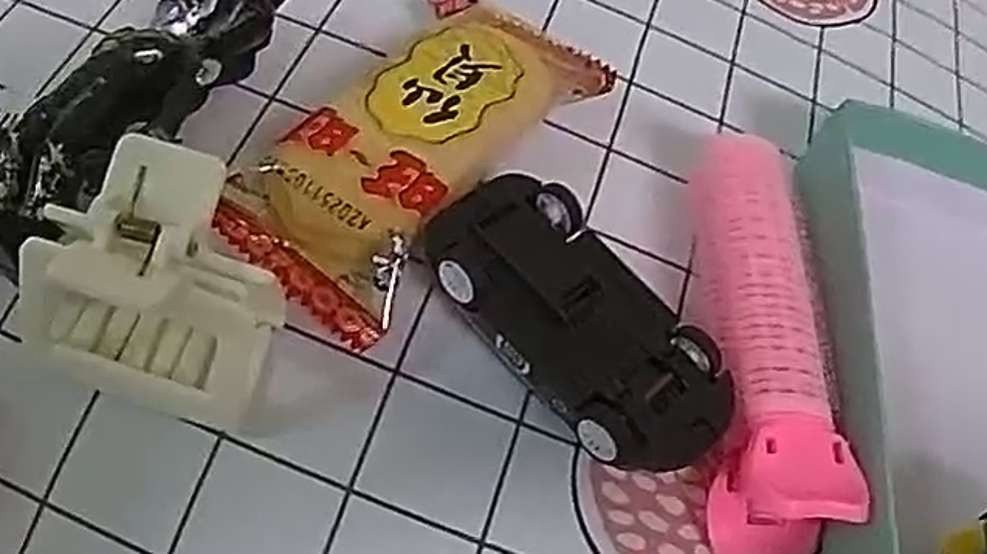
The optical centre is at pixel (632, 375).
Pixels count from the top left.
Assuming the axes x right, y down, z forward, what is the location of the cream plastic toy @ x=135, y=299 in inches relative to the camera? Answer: (-3.2, -0.7, 5.6)
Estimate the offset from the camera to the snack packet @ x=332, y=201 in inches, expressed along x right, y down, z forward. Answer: (-2.4, -1.7, 7.4)
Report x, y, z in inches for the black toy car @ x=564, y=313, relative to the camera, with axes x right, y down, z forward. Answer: (-0.5, -0.7, 7.6)
